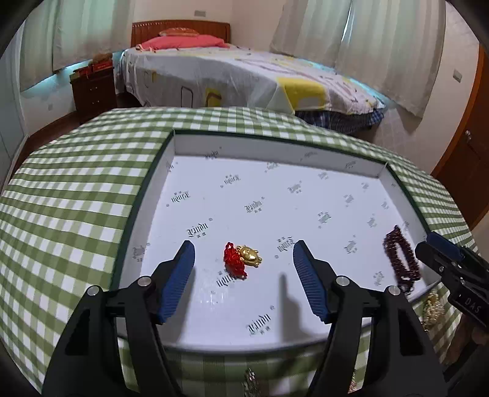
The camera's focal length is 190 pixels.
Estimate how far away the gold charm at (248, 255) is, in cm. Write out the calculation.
Actual size ≈ 2.0 cm
Edges: (238, 251), (261, 261)
Apparent size = √((261 − 238)² + (261 − 251)²) = 25 px
Depth = focal length × actual size ÷ apparent size = 190 × 2.0 ÷ 25 = 15.2 cm
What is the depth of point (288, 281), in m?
0.136
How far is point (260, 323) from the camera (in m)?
0.110
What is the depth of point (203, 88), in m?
0.543
